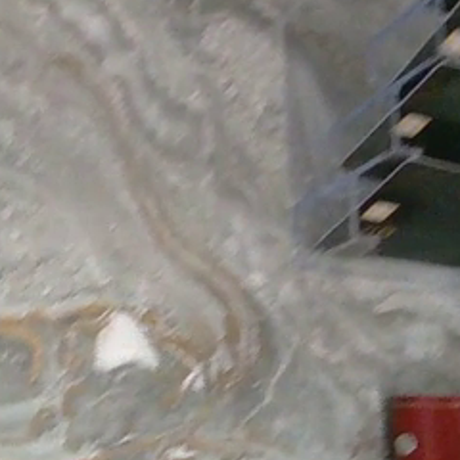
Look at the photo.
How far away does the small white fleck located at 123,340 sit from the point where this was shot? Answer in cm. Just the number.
23

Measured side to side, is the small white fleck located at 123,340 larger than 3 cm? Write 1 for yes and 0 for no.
0

